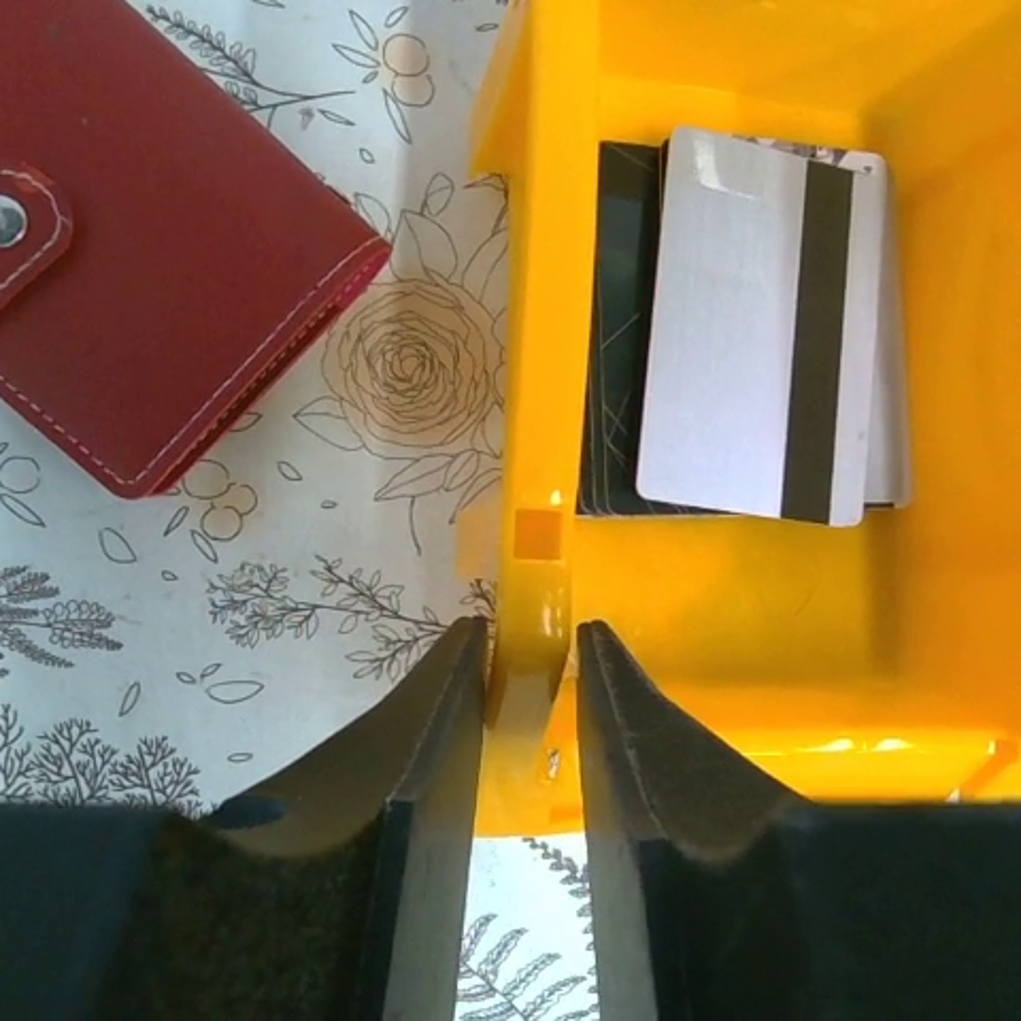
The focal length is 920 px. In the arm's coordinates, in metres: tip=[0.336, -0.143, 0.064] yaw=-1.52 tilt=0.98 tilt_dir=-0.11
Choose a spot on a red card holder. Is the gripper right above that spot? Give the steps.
Red card holder: at (107, 256)
Where the gripper would land: (534, 635)
Gap right in the picture ≈ -0.075 m
Gap up in the picture ≈ 0.071 m
Picture right, in the arm's axes = (cos(yaw), sin(yaw)) = (cos(-1.52), sin(-1.52)) = (0.051, -0.999)
Picture up, in the arm's axes = (-sin(yaw), cos(yaw)) = (0.999, 0.051)
Move = gap right · picture right + gap up · picture up = -0.075 · (0.051, -0.999) + 0.071 · (0.999, 0.051) = (0.067, 0.079) m
Target = tip + move = (0.336, -0.143) + (0.067, 0.079) = (0.403, -0.064) m
Length of the move = √(0.067² + 0.079²) = 0.104 m
Lined up (within 0.02 m)? 0.104 ≥ 0.02, so no
